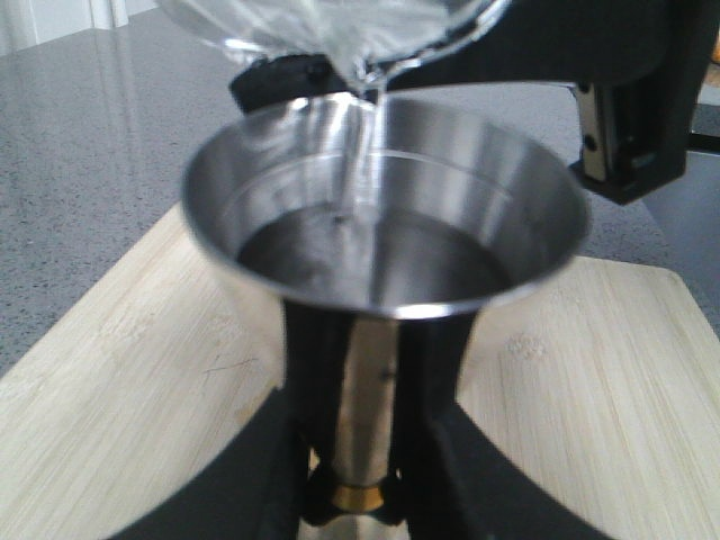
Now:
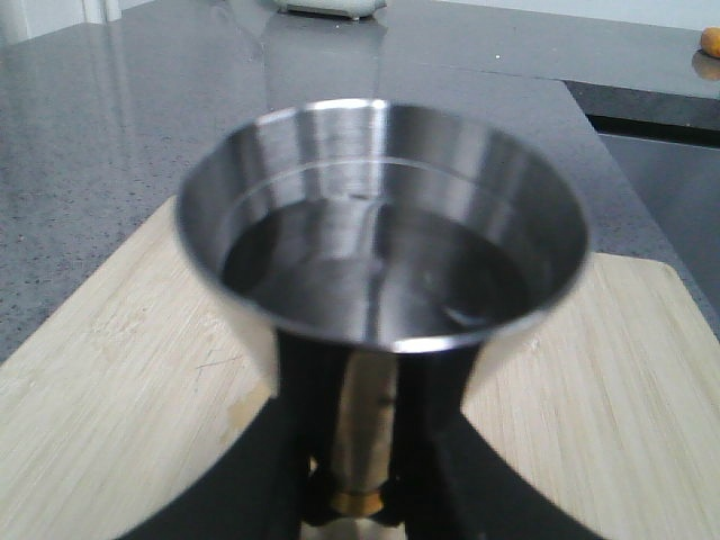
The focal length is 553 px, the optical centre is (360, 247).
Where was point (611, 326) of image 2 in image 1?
[617, 333]
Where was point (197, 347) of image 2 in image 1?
[205, 351]
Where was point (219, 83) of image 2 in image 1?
[226, 89]
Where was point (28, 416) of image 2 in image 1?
[38, 419]
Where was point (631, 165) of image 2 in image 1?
hidden
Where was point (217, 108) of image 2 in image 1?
[224, 114]
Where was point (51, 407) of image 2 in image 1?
[60, 410]
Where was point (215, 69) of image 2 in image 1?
[221, 75]
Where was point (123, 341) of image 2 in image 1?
[131, 345]
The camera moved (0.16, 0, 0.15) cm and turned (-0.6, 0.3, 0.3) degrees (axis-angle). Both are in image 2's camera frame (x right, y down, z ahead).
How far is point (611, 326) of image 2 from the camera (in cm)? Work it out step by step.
Same point in image 1: (617, 333)
Lens distortion: small
Without the rotation = (617, 333) rotated by (0.6, -0.3, -0.3) degrees = (614, 326)
Disparity in x = 614 − 611 = 3 px, too small to triangulate
Depth by eye ≈ 24.9 cm
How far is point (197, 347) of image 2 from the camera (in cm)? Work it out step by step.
Same point in image 1: (205, 351)
Lens distortion: small
Without the rotation = (205, 351) rotated by (0.6, -0.3, -0.3) degrees = (203, 346)
Disparity in x = 203 − 197 = 6 px, too small to triangulate
Depth by eye ≈ 21.3 cm
